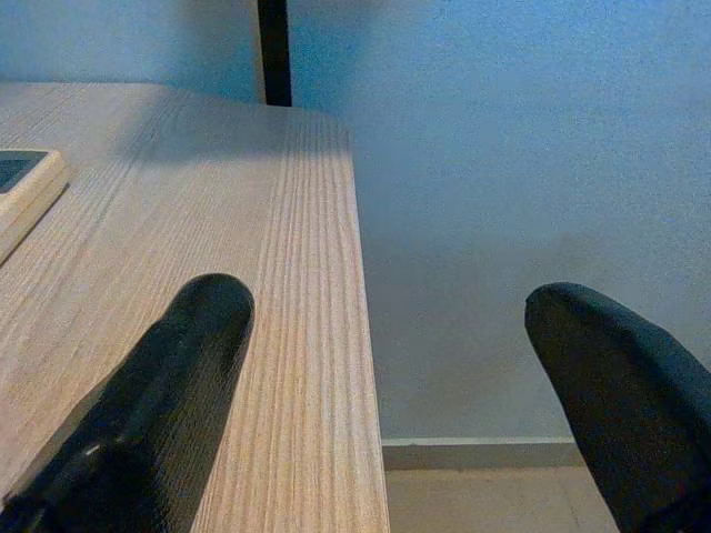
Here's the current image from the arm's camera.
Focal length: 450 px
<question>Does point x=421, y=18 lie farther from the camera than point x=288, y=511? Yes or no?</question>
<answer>yes</answer>
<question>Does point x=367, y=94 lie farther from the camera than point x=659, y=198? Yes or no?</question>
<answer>no</answer>
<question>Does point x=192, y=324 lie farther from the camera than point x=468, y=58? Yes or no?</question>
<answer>no</answer>
